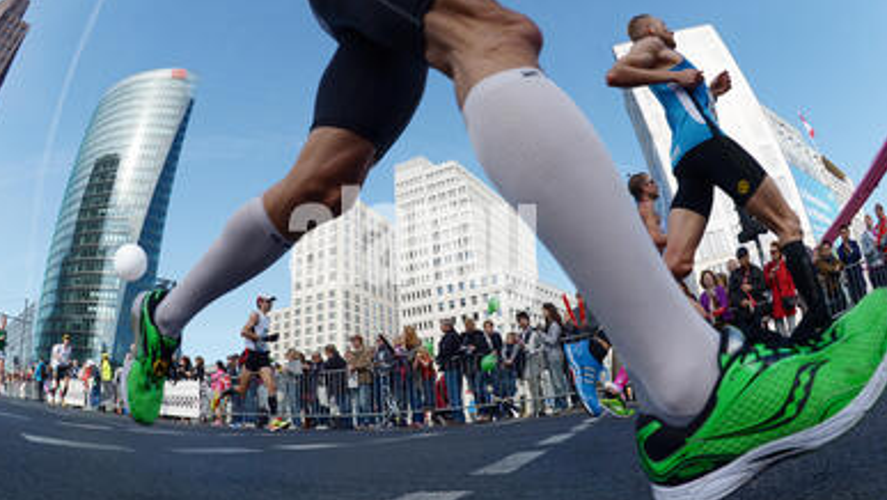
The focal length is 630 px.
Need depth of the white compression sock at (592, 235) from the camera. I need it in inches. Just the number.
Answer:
23.5
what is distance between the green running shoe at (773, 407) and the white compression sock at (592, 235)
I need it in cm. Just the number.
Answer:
22.6
